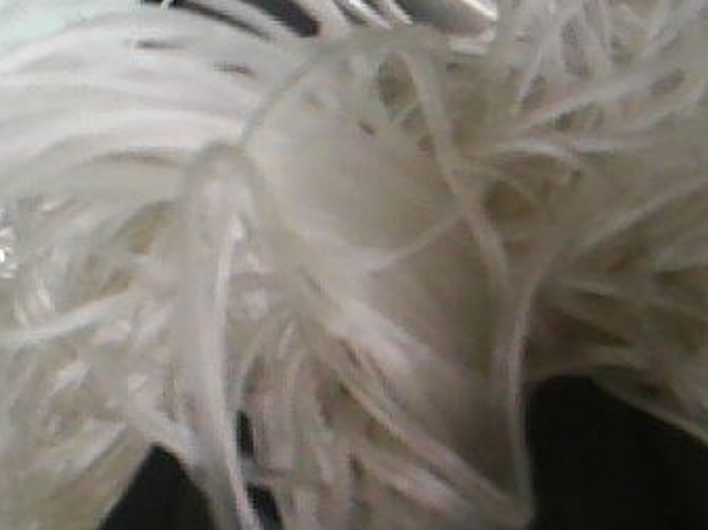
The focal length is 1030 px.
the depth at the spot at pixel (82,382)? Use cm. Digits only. 11.6
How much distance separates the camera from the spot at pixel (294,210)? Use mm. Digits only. 109
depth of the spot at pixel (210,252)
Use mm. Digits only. 105
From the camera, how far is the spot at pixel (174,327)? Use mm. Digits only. 109
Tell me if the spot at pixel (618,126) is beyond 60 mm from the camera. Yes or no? yes
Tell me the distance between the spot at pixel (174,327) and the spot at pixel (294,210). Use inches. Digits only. 0.7
